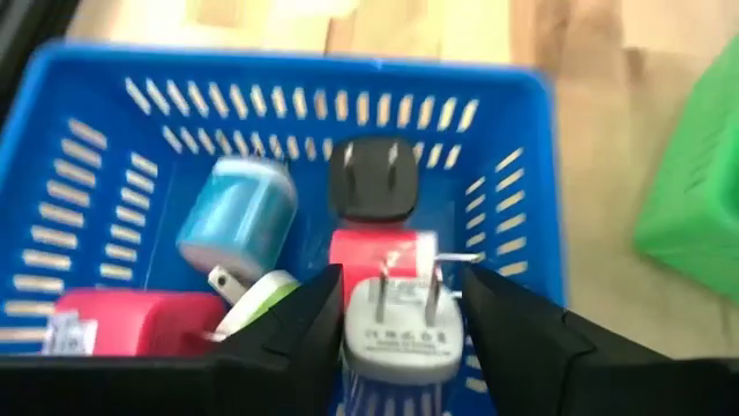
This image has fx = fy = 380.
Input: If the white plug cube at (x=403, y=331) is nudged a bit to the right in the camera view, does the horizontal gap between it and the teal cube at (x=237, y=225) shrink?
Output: no
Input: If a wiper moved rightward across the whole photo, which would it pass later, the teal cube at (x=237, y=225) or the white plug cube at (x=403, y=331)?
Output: the white plug cube
